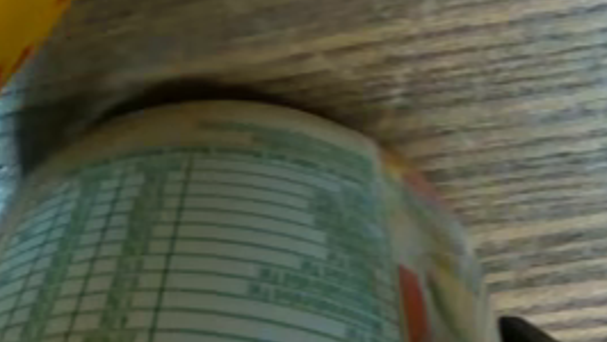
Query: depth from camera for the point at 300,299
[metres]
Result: 0.069 metres
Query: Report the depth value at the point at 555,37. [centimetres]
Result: 8.6 centimetres
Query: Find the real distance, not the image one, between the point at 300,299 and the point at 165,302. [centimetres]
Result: 1.2 centimetres
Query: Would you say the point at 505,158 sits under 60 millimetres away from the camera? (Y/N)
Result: N
